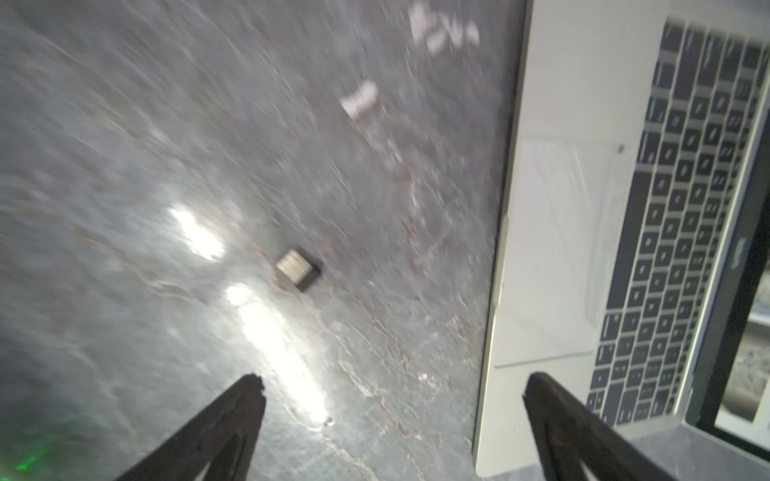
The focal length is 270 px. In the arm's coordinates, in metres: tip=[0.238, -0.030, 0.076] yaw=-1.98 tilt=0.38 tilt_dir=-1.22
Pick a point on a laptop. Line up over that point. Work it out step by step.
Laptop: at (637, 181)
Going straight down, the gripper lands at: (357, 305)
Error right in the picture ≈ 0.189 m
Error up in the picture ≈ 0.064 m
Picture right, in the arm's axes = (cos(yaw), sin(yaw)) = (cos(-1.98), sin(-1.98)) = (-0.398, -0.917)
Picture up, in the arm's axes = (-sin(yaw), cos(yaw)) = (0.917, -0.398)
Move = error right * picture right + error up * picture up = 0.189 * (-0.398, -0.917) + 0.064 * (0.917, -0.398) = (-0.017, -0.199) m
Target = tip + move = (0.238, -0.030) + (-0.017, -0.199) = (0.221, -0.229) m
Distance to move = sqrt((-0.017)^2 + (-0.199)^2) = 0.200 m
Lined up before the move (within 0.02 m)? 0.200 >= 0.02, so no
